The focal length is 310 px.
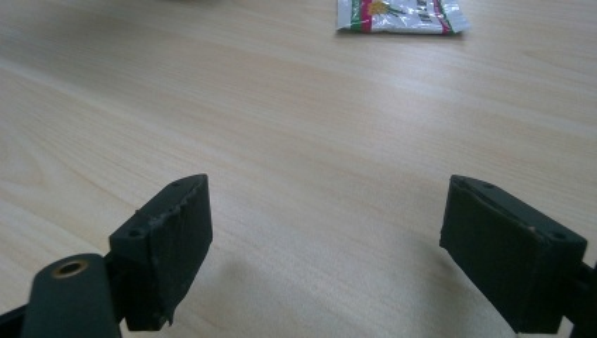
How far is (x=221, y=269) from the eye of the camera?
4.25 inches

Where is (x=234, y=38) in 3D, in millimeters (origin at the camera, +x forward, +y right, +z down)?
(205, -43, -87)

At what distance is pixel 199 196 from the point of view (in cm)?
8.2

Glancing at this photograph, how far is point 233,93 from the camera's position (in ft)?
0.553

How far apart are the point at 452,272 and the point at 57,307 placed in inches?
4.21

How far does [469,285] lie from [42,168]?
0.607 feet

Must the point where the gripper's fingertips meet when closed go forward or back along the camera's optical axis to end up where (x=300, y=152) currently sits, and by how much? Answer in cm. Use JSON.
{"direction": "forward", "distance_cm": 2.7}

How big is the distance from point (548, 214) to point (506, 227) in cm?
6.9

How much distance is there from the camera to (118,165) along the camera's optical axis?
14.1 centimetres

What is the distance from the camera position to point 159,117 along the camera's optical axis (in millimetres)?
159

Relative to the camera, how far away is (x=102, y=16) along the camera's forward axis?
23.8 cm

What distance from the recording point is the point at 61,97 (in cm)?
17.5

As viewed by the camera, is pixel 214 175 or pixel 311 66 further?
pixel 311 66

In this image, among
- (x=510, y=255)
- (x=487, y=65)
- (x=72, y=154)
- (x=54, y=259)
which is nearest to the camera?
(x=510, y=255)

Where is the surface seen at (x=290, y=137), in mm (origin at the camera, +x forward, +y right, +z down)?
(146, -3, -15)

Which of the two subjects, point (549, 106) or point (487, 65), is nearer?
point (549, 106)

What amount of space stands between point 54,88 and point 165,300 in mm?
182

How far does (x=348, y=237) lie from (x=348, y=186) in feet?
0.074

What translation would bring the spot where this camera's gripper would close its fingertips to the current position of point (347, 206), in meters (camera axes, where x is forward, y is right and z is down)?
(0.009, 0.011, 0.008)

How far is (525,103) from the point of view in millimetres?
152

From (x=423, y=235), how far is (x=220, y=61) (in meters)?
0.152

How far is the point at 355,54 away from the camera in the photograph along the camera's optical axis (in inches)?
7.32

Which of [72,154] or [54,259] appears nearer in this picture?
[54,259]

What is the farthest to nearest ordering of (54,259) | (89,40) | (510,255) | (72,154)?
(89,40)
(72,154)
(54,259)
(510,255)

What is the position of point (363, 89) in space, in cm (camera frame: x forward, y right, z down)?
(16.5, 3.6, -4.3)

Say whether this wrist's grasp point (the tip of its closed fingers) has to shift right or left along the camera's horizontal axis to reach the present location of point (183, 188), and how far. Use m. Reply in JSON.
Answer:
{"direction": "left", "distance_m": 0.039}

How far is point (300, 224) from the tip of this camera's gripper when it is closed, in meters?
0.017
